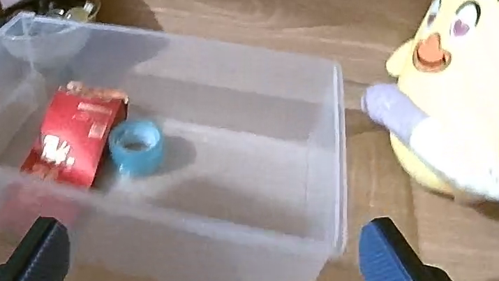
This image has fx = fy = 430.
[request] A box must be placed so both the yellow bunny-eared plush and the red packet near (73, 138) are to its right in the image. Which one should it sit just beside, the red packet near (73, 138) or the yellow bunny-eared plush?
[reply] The red packet.
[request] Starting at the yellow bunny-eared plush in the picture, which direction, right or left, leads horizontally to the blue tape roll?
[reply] Left.
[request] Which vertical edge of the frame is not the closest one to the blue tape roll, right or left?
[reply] Right.
